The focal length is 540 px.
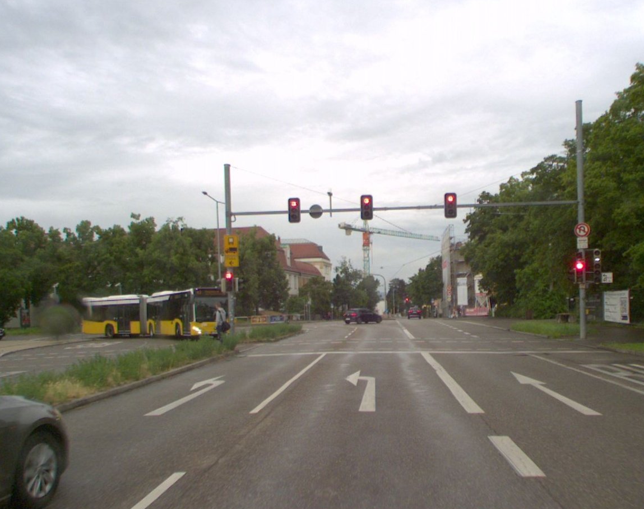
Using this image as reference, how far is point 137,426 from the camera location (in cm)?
732

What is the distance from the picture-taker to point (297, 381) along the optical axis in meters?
10.9

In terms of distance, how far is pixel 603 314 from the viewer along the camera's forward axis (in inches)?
1221

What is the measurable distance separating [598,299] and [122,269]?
57624 millimetres

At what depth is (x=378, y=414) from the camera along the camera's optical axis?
293 inches

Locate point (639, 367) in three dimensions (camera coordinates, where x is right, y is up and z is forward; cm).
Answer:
(769, -269, 1246)

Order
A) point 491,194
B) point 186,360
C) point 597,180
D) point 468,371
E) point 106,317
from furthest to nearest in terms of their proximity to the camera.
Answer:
point 491,194, point 106,317, point 597,180, point 186,360, point 468,371

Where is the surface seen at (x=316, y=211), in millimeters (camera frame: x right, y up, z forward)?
(-160, 1764, 23758)

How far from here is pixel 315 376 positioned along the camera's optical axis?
1148 cm

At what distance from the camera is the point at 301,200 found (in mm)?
23603

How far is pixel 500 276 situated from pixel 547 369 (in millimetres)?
43120

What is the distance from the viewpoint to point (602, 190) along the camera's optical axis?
23.2 meters

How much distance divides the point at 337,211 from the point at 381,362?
10.4 metres

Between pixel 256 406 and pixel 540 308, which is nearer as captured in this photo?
pixel 256 406

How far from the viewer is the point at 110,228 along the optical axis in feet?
229

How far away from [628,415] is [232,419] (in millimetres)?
5450

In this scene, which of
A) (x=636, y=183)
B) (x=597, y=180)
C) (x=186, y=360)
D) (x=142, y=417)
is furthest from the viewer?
(x=636, y=183)

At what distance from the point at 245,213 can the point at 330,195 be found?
3.78 metres

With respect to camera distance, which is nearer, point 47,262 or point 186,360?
point 186,360

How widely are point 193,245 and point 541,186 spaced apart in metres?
56.0

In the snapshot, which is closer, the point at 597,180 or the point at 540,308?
the point at 597,180

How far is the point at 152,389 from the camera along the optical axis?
1099 cm

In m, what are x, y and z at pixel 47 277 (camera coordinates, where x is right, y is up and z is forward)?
(-34.15, -3.13, 70.54)
